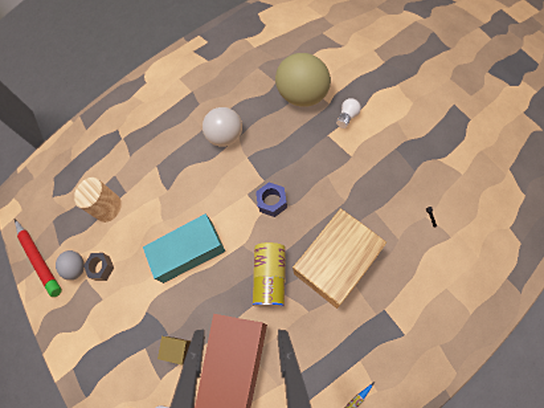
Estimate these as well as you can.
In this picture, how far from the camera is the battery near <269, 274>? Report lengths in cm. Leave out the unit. 26.2
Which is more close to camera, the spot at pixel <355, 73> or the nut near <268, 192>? nut near <268, 192>
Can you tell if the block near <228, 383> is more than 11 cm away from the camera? yes
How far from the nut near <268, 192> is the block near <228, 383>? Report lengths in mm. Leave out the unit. 169
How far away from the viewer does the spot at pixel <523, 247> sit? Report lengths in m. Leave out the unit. 0.270
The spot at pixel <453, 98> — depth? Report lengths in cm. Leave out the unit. 34.4
